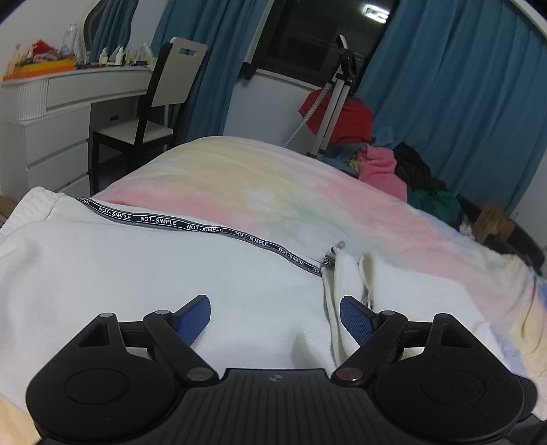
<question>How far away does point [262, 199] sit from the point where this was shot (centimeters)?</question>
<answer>45.3 cm</answer>
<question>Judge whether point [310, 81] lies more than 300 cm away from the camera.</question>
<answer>no</answer>
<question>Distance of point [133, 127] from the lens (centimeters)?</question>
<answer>124.0 cm</answer>
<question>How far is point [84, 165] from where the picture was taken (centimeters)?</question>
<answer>91.6 cm</answer>
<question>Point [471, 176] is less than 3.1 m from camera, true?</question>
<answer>yes</answer>
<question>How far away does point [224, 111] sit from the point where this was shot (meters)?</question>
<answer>1.632 m</answer>
